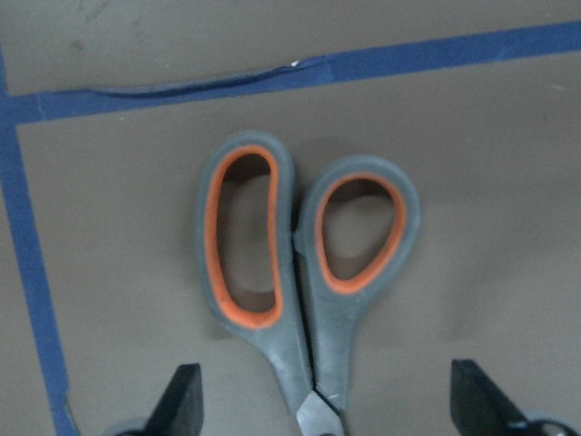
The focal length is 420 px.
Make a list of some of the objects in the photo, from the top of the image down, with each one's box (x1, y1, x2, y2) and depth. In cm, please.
1. blue tape: [0, 21, 581, 436], 14.5 cm
2. gray orange scissors: [195, 131, 420, 436], 15.7 cm

